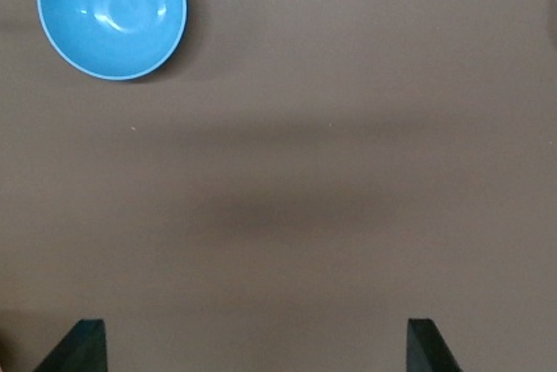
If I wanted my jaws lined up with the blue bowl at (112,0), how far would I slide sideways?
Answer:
Left by 16.4 centimeters
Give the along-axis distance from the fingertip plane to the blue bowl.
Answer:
34.7 centimeters
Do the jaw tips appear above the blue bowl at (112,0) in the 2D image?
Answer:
No
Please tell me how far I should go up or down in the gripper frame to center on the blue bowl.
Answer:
Up by 16.6 centimeters
